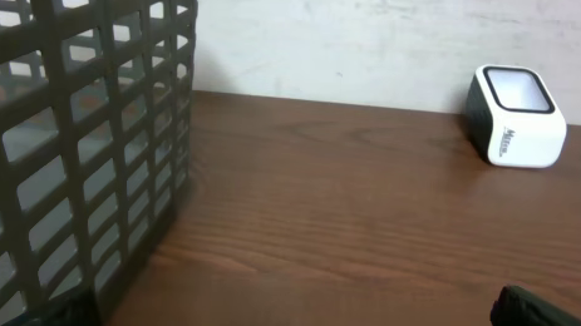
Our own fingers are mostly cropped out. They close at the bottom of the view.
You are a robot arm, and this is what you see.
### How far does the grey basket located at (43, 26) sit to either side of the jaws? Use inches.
left: 4 inches

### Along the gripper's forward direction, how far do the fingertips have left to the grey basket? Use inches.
roughly 3 inches

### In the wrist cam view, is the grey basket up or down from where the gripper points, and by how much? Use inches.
up: 2 inches

